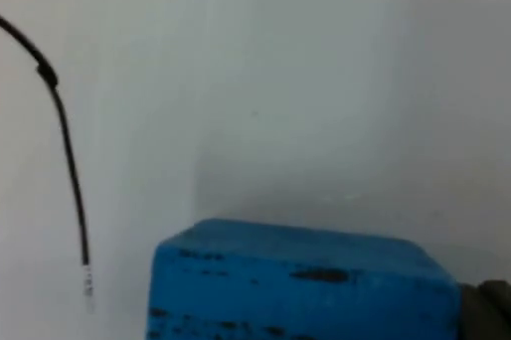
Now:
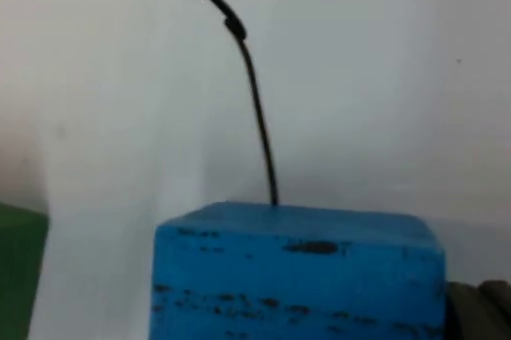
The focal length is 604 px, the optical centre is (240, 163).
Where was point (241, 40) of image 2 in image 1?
[53, 87]
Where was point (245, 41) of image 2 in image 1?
[56, 88]
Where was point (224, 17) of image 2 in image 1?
[36, 64]
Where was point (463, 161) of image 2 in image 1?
[260, 208]
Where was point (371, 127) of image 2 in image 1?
[177, 174]
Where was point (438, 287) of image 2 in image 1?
on the gripper
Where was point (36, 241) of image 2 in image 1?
out of view
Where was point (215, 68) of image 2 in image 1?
[31, 112]
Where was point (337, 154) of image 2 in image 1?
[146, 200]
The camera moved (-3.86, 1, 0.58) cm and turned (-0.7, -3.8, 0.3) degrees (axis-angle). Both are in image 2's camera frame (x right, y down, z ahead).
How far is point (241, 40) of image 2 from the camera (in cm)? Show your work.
Same point in image 1: (53, 87)
Lens distortion: small
With the camera's turn undone = (53, 87) rotated by (0.7, 3.8, -0.3) degrees = (95, 82)
Shift in x = 95 - 241 = -146 px
Pixels from centre = 95 - 240 = -145 px
Depth = (focal length * move right - pixels from centre * move ahead) / shift = (604 * (-3.86) - (-145) * 0.58) / (-146) = (-2331.44 - (-84.1)) / (-146) = -2247.34 / (-146) = 15.4 cm
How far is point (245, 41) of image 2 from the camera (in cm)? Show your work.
Same point in image 1: (56, 88)
Lens distortion: small
With the camera's turn undone = (56, 88) rotated by (0.7, 3.8, -0.3) degrees = (98, 83)
Shift in x = 98 - 245 = -147 px
Pixels from centre = 98 - 240 = -142 px
Depth = (focal length * move right - pixels from centre * move ahead) / shift = (604 * (-3.86) - (-142) * 0.58) / (-147) = (-2331.44 - (-82.36)) / (-147) = -2249.08 / (-147) = 15.3 cm
